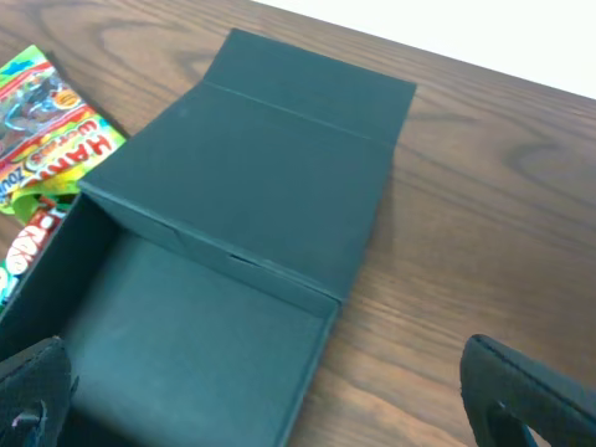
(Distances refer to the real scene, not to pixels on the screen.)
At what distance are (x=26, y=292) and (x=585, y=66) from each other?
0.500m

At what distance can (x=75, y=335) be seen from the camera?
12.19 inches

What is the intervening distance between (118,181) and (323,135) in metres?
0.189

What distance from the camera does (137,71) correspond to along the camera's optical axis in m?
0.401

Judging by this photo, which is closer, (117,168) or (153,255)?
(117,168)

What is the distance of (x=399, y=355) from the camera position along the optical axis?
31.9cm

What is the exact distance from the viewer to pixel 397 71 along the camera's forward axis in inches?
16.21

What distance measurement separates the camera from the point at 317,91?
15.71 inches

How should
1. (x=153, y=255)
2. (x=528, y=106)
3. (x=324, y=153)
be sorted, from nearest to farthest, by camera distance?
(x=153, y=255), (x=324, y=153), (x=528, y=106)

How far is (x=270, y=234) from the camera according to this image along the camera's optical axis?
0.915 feet

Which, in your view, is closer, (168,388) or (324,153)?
(168,388)

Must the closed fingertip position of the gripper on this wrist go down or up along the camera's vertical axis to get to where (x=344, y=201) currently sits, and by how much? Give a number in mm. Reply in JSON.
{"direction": "up", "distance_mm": 51}

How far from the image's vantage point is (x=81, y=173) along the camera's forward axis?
343 millimetres

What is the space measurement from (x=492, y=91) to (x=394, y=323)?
0.249m

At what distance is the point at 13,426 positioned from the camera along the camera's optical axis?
0.256ft

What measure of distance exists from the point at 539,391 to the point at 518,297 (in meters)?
0.299

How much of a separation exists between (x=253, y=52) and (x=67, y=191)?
9.04 inches

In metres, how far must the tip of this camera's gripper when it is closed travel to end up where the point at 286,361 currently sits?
0.228

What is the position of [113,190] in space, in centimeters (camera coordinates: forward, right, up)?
(27.3, -13.0, 2.3)

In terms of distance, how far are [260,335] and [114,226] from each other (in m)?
0.151

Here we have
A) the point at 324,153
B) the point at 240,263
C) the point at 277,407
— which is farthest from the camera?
the point at 324,153

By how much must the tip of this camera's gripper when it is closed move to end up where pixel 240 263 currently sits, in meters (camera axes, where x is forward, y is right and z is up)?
(0.179, -0.030, 0.007)

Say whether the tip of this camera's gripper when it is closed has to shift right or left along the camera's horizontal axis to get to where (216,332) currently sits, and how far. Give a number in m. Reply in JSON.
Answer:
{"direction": "left", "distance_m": 0.056}

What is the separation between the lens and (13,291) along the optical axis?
0.301m

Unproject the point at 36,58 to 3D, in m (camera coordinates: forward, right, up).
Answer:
(0.384, -0.266, 0.168)

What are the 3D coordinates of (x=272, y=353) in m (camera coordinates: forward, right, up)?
(0.312, -0.020, -0.101)
